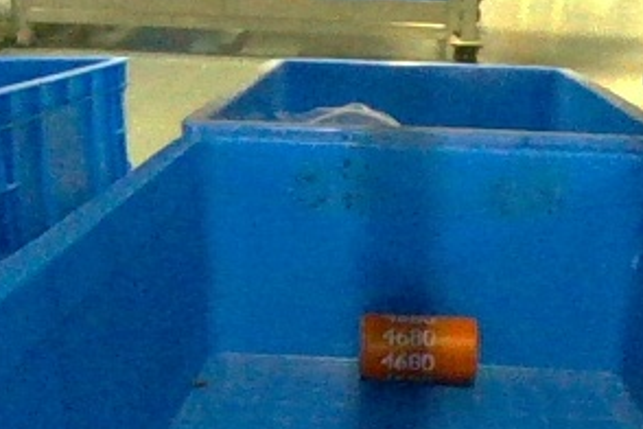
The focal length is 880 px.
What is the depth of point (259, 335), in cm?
61.7
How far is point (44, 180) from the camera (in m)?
0.802
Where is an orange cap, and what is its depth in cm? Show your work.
Location: (423, 349)
Edge pixels: (362, 345), (478, 352)
Span in pixels = √((478 − 362)² + (352 − 345)²) = 116 px
Actual span ≈ 7.5 cm
Distance from the camera = focal length × actual span ÷ span in pixels = 880 × 7.5 ÷ 116 = 56.9 cm
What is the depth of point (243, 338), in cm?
61.8
